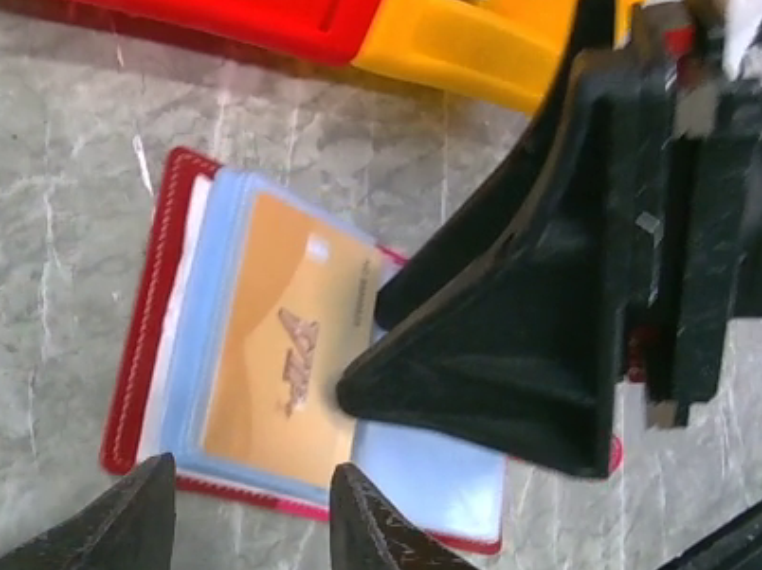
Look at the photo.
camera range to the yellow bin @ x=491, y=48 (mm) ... 265
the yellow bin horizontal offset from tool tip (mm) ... right: 80
